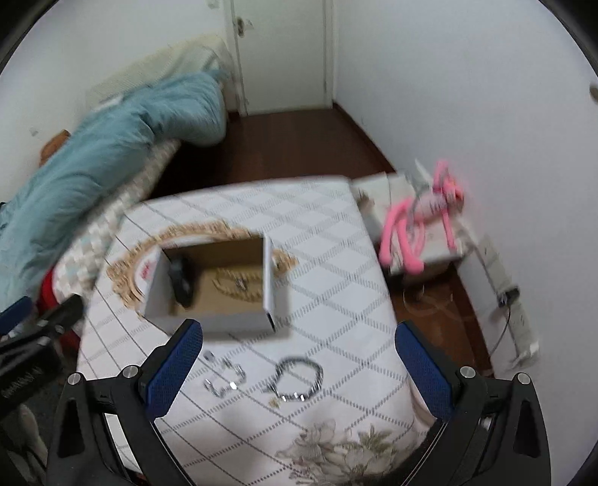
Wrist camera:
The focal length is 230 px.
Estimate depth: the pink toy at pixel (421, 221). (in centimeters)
75.7 cm.
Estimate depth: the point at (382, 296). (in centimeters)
33.5 cm.
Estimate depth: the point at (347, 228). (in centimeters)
42.6 cm.
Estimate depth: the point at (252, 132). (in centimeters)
175.0 cm.
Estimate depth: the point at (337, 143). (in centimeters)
156.5 cm.
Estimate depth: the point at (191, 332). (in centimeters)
9.2 cm.
